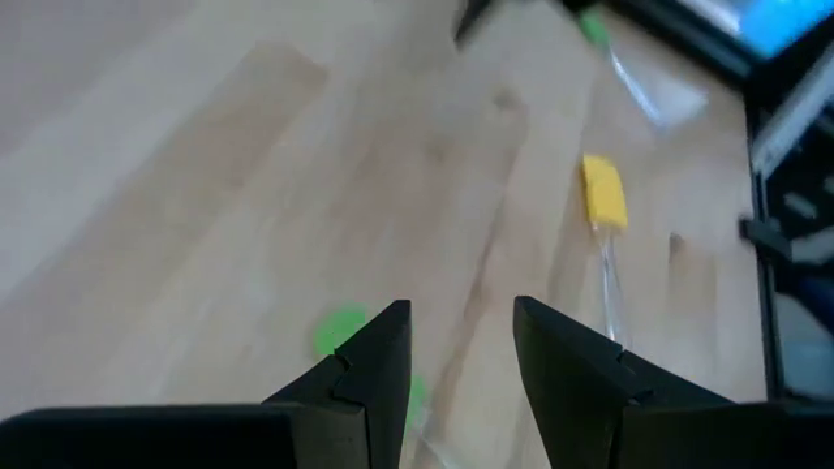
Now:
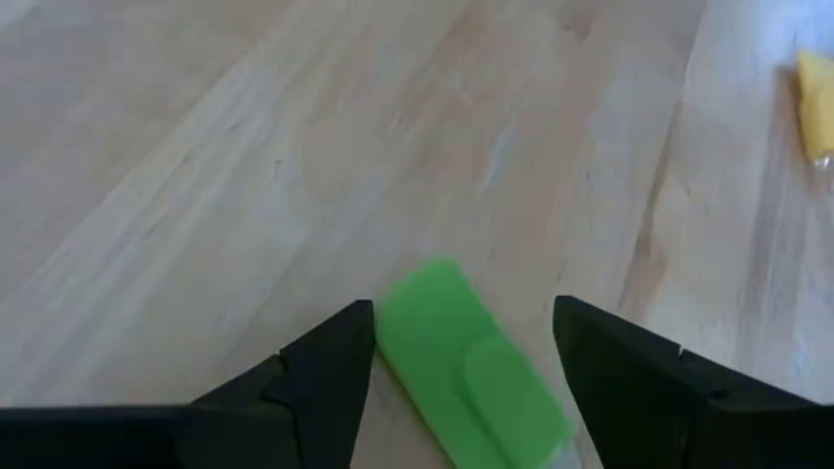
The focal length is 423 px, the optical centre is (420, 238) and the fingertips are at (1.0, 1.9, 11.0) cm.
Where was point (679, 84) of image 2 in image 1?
[504, 183]
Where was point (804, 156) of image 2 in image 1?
[588, 223]
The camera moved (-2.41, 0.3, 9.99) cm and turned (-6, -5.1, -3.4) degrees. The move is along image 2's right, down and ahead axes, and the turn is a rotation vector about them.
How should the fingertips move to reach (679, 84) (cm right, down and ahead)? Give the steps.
Match in image 1: (504, 183)
Lens distortion: small
Corrected for the turn = (504, 183) rotated by (6, 5.1, 3.4) degrees = (551, 142)
Disparity in x = 551 - 679 = -128 px
Pixels from centre = 551 - 420 = 131 px
Depth = (focal length × move right - pixels from centre × move ahead) / disparity = (423 × (-2.41) - 131 × 9.99) / (-128) = (-1019.43 - 1308.69) / (-128) = -2328.12 / (-128) = 18.2 cm
Right of the camera ≈ 11.3 cm
Down from the camera ≈ -6.8 cm
Offset = (right, down, depth) - fingertips = (11.3, -6.8, 18.2) - (1.0, 1.9, 11.0) = (10.3, -8.7, 7.2) cm
Between the fingers? no
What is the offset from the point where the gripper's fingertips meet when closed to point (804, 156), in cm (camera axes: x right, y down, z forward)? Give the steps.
Match in image 1: (588, 223)
Lens distortion: small
Corrected for the turn = (588, 223) rotated by (6, 5.1, 3.4) degrees = (637, 188)
Disparity in x = 637 - 804 = -167 px
Pixels from centre = 637 - 420 = 217 px
Depth = (focal length × move right - pixels from centre × move ahead) / disparity = (423 × (-2.41) - 217 × 9.99) / (-167) = (-1019.43 - 2167.83) / (-167) = -3187.26 / (-167) = 19.1 cm
Right of the camera ≈ 17.6 cm
Down from the camera ≈ -3.8 cm
Offset = (right, down, depth) - fingertips = (17.6, -3.8, 19.1) - (1.0, 1.9, 11.0) = (16.6, -5.7, 8.1) cm
Between the fingers? no
